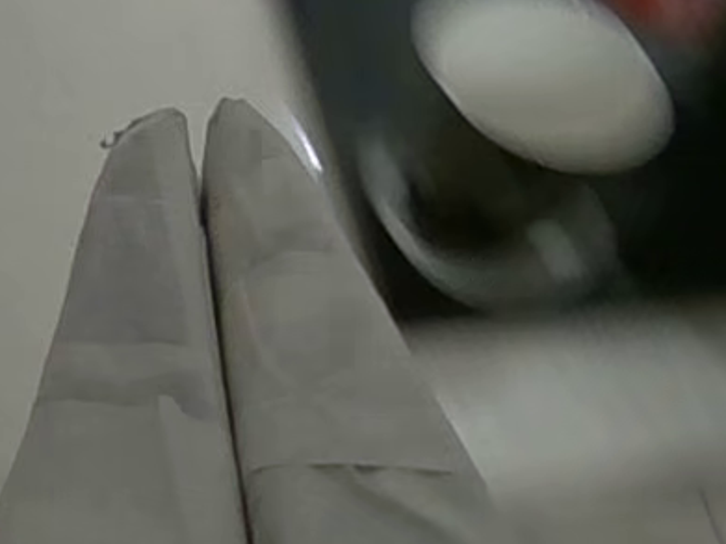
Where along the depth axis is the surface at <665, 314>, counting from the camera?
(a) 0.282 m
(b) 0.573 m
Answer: b
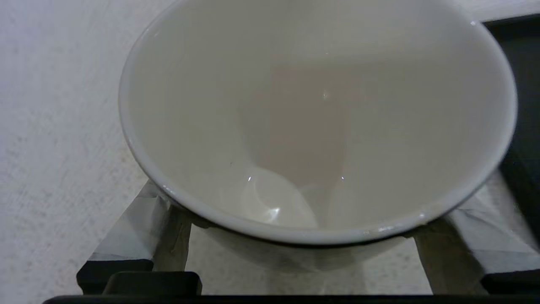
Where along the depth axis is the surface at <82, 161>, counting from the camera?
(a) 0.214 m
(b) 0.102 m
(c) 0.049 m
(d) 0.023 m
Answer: a
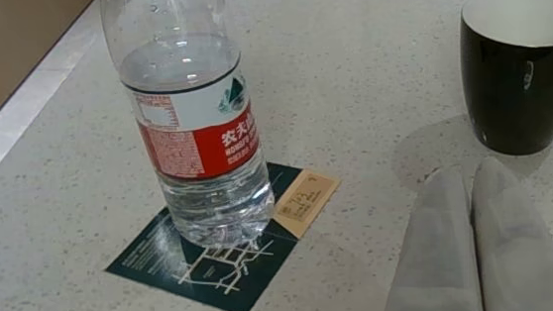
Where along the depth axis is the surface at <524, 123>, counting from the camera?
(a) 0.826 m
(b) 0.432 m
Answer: b
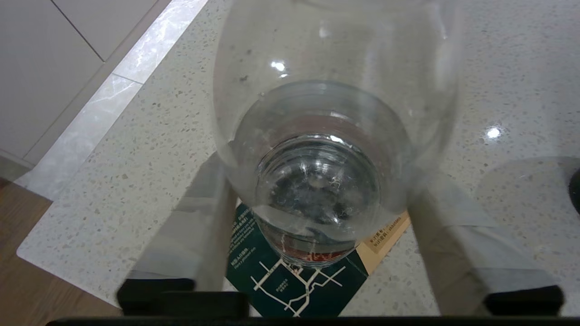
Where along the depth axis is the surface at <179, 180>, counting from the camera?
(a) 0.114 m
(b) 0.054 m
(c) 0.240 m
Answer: c
